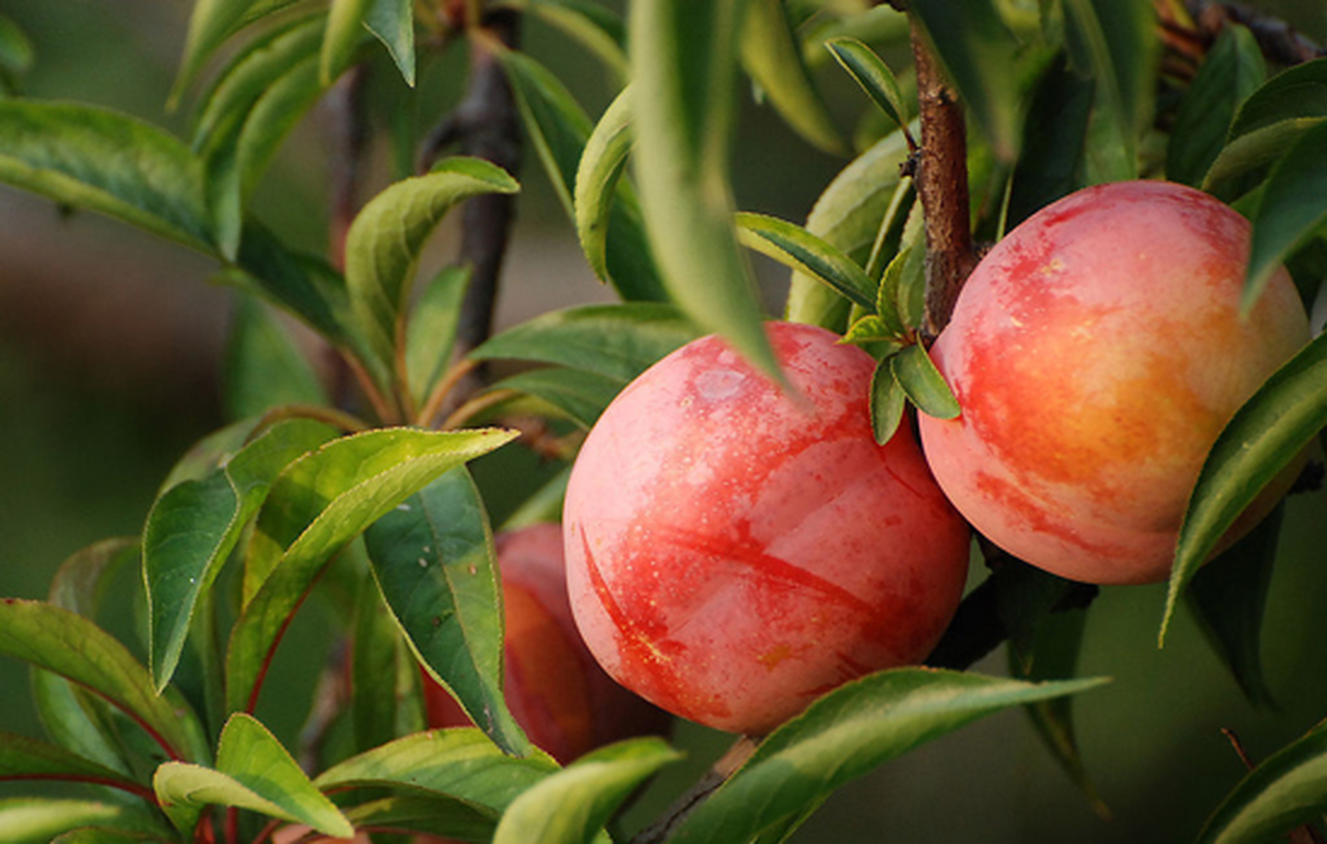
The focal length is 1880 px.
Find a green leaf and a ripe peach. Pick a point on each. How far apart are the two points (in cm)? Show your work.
Green leaf: pixel (326, 526), depth ≈ 25.6 cm
Ripe peach: pixel (753, 536), depth ≈ 24.0 cm
Gap in the image plane ≈ 5.7 cm
Depth gap = 25.6 − 24.0 = 1.6 cm
Distance = √(gap in the image plane² + depth gap²) = √(5.7² + 1.6²) = 5.9 cm
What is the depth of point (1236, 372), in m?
0.226
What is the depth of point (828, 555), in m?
0.241
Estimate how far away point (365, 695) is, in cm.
31.0
